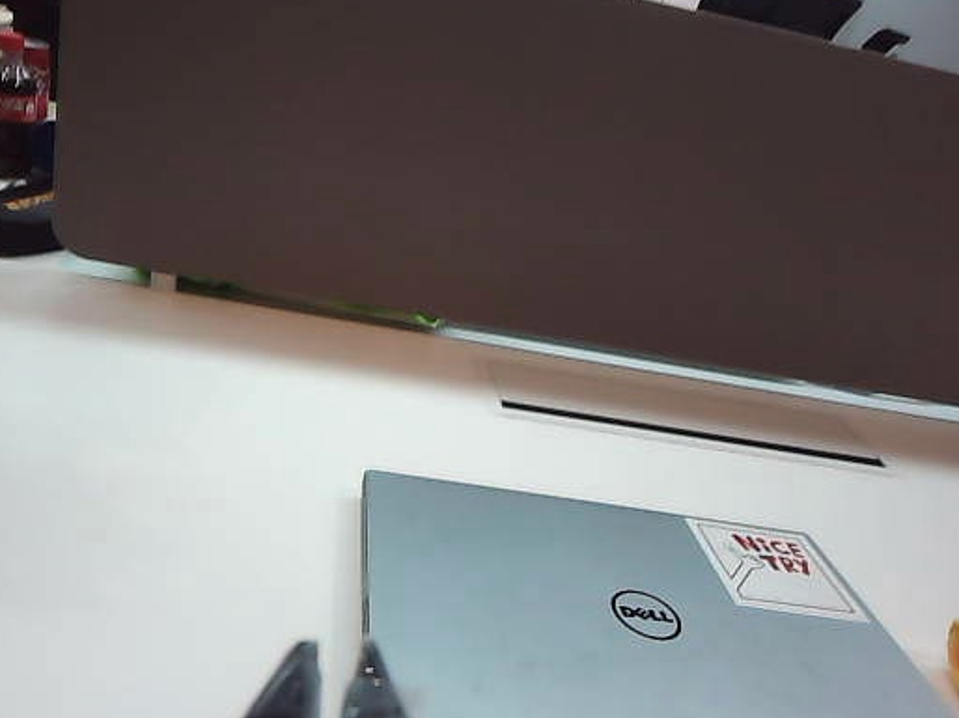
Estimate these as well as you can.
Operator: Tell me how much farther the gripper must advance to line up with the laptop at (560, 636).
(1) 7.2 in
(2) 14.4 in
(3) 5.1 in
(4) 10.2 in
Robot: 4
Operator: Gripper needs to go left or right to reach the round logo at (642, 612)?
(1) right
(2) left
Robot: 1
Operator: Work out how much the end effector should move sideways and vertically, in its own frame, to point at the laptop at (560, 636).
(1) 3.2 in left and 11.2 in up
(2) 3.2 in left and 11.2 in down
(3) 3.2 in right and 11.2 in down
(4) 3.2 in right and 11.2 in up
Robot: 3
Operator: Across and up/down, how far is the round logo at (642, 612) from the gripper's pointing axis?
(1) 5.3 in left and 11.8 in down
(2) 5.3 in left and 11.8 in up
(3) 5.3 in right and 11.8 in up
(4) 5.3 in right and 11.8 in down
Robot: 4
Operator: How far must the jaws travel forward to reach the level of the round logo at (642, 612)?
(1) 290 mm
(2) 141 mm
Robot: 1
